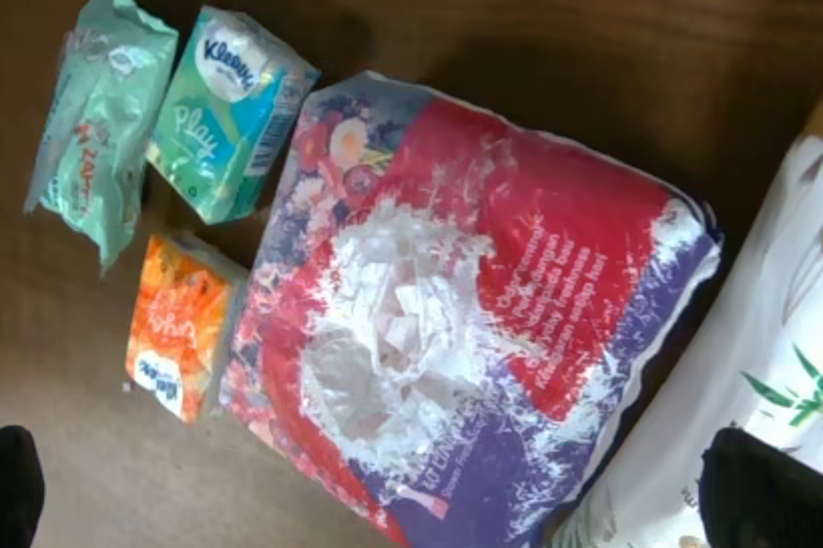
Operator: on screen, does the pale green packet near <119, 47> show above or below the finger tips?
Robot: The pale green packet near <119, 47> appears above the finger tips in the camera image.
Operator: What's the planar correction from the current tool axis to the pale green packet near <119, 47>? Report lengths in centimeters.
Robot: Aligning the claw with the pale green packet near <119, 47> in gripper coordinates takes 10.5 cm to the left and 2.6 cm up.
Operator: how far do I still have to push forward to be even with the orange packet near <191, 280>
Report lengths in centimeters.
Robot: 17.5 cm more.
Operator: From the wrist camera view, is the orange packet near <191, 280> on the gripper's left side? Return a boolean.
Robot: True
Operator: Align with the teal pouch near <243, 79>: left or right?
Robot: That's left.
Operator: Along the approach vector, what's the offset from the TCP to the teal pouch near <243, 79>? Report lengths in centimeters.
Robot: Still 18.5 cm.
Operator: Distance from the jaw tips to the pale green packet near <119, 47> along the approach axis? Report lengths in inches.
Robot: It's 8.4 in.
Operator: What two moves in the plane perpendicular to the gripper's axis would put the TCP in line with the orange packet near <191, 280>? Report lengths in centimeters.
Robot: The alignment correction needed for the orange packet near <191, 280> in the tool frame is 7.5 cm to the left and 6.7 cm down.
